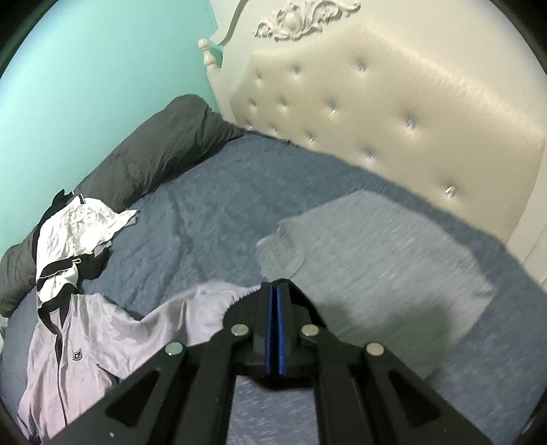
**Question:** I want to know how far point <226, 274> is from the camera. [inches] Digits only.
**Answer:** 13.8

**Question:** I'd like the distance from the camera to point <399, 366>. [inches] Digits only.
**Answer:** 2.1

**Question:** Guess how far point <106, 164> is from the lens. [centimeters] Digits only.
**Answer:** 65.0

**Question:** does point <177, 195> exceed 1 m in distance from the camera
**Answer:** no

